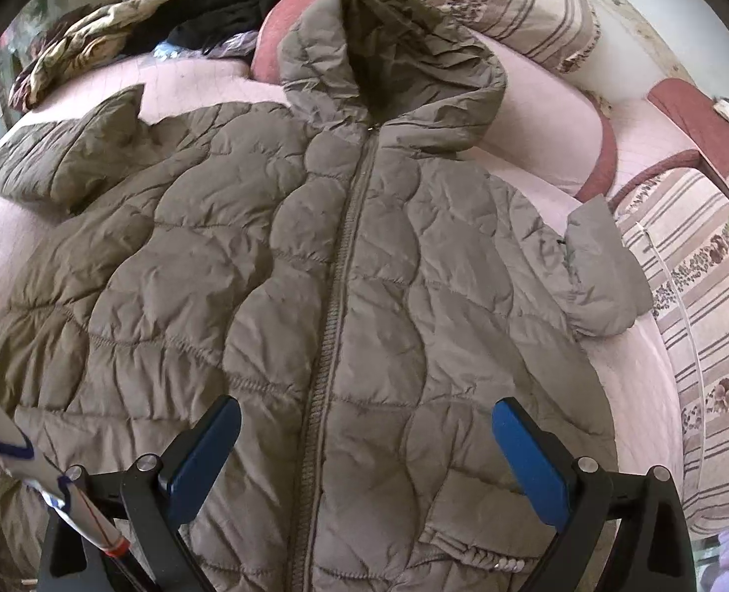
- Need depth of the surface at x=142, y=322 from the camera. I need it in cm. Leave out the unit.
= 13.9
- What distance separates the surface at x=581, y=247 from the camera (cm)? Leave out the unit.
= 27.6
- please estimate depth for the surface at x=336, y=140
I need it in cm. Leave out the unit.
= 29.4
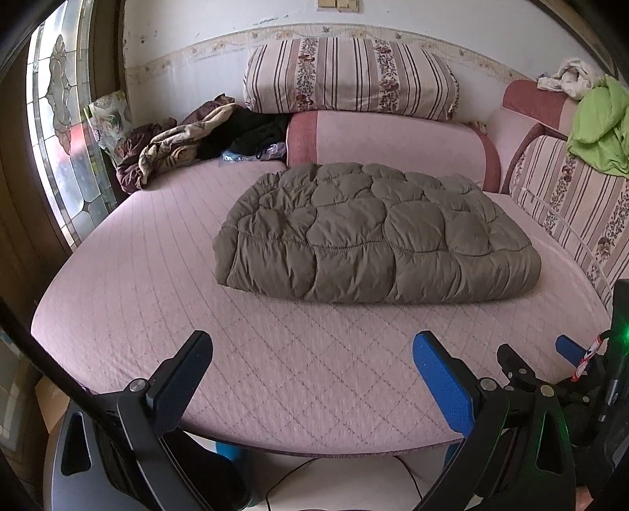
- Need depth of the surface at x=270, y=385 from the camera. I need it in cm. Leave out the unit.
= 23.0
- What distance separates the surface at x=388, y=446 from the camera (cm)? Leave out the unit.
= 18.1
- please estimate depth for the surface at x=251, y=337
I need it in cm. Leave out the unit.
= 27.6
